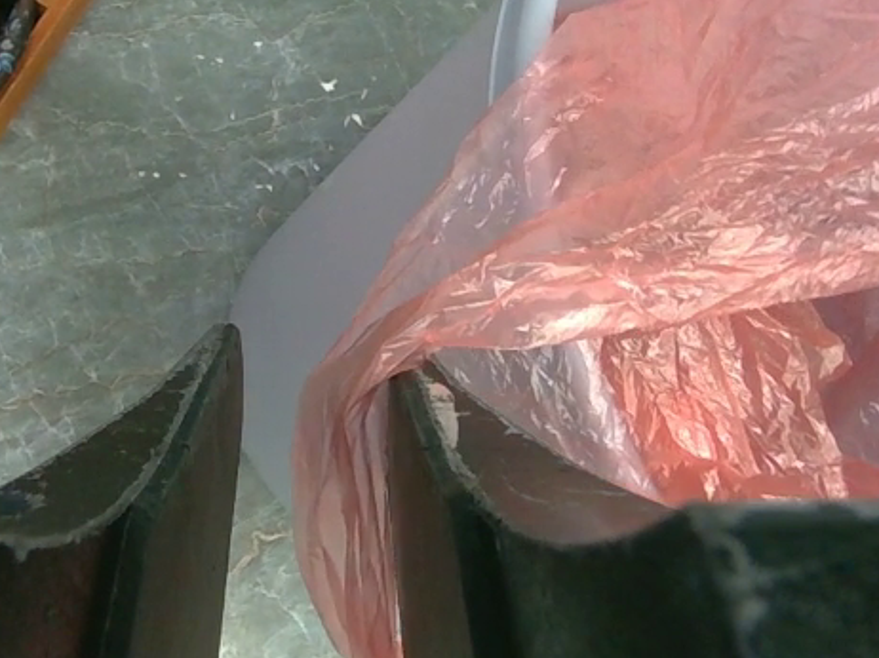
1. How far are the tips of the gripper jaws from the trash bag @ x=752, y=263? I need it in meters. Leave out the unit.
0.074
